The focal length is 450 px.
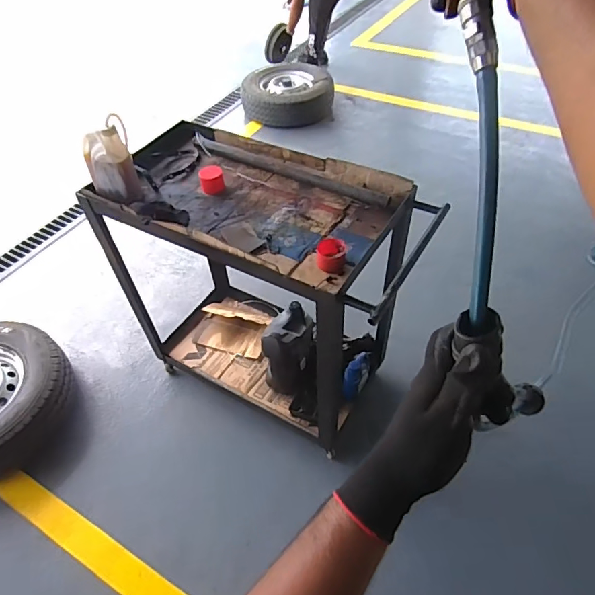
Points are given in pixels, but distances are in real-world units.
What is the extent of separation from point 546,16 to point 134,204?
106.3 centimetres

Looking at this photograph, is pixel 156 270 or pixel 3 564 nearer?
pixel 3 564

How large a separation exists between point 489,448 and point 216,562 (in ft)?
3.350

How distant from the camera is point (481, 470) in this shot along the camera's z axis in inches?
62.26

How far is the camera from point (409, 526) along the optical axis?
1556 mm

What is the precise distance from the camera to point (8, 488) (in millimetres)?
1478

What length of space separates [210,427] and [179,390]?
21.0 cm

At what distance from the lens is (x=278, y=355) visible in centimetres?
152.0

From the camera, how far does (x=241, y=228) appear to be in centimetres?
117.2

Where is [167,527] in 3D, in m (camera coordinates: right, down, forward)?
(-0.456, 0.807, 1.515)

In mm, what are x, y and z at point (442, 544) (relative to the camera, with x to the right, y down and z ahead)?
(503, 861, 1533)

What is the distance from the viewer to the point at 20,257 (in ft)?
8.205

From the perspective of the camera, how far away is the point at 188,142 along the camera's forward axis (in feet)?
4.896

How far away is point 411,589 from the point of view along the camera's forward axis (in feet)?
4.833

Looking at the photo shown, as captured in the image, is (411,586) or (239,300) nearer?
(411,586)

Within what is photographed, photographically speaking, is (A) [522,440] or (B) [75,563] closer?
(B) [75,563]

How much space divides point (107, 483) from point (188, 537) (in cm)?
36.0

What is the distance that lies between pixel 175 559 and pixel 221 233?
111.9 centimetres

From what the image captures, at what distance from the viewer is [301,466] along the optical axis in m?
1.505

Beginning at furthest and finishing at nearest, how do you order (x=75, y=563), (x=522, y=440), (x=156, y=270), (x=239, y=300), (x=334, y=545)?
1. (x=156, y=270)
2. (x=239, y=300)
3. (x=522, y=440)
4. (x=75, y=563)
5. (x=334, y=545)

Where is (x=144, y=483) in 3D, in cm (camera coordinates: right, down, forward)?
(-56.2, 68.3, 159.1)

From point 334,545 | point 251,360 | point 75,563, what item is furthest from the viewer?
point 251,360

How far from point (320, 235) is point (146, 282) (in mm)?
1427
